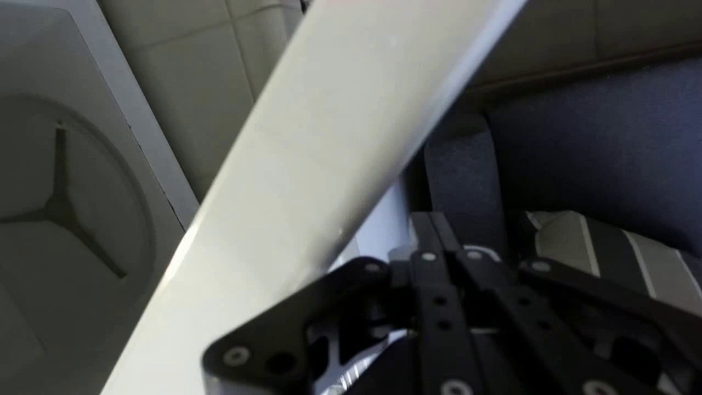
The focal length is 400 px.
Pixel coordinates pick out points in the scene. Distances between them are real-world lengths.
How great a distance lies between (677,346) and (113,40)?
0.472 metres

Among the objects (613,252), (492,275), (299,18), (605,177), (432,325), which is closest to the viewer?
(432,325)

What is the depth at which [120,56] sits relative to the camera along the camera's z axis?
0.402 meters

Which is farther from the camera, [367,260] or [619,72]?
[619,72]

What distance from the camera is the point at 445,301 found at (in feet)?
0.320

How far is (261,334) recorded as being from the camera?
0.301 ft

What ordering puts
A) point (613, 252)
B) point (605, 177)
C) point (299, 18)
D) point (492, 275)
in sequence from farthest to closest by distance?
1. point (605, 177)
2. point (613, 252)
3. point (299, 18)
4. point (492, 275)

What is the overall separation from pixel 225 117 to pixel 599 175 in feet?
2.398

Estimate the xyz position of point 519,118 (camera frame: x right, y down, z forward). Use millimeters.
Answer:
(338, -165, 824)

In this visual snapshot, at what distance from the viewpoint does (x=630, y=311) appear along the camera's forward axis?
0.100 m

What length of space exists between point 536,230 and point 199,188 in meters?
0.657

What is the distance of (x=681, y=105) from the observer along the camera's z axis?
2.280ft

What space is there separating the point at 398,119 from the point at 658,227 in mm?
896

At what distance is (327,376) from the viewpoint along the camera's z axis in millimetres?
105

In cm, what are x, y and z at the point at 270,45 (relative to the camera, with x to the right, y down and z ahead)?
(-8.4, -15.5, 40.7)

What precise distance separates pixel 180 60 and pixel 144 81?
0.053 meters

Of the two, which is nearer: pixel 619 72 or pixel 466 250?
pixel 466 250

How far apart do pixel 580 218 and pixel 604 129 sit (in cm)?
17.8

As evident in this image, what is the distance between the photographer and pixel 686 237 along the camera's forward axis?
2.556 feet

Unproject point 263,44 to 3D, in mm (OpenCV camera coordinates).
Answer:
(-92, -157, 409)

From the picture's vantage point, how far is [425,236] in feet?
0.479

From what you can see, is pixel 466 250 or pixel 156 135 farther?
pixel 156 135

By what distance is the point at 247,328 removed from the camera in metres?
0.094
